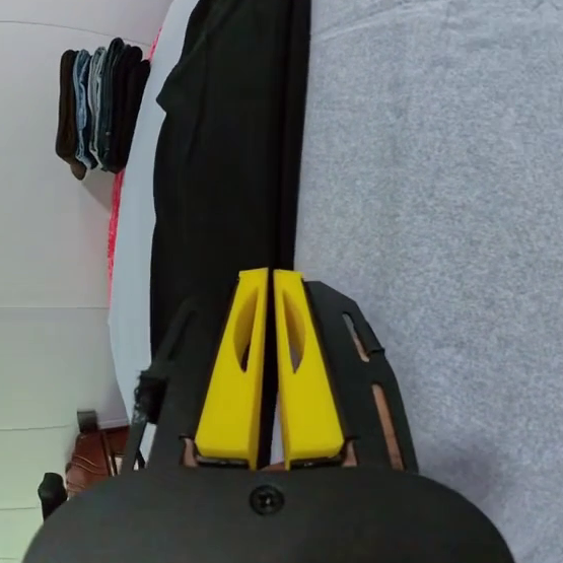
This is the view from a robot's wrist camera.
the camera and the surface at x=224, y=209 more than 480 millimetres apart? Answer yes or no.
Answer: No.
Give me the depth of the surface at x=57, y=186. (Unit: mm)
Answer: Around 975 millimetres.
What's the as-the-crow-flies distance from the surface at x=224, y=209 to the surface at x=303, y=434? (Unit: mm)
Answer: Somewhere around 236 millimetres.
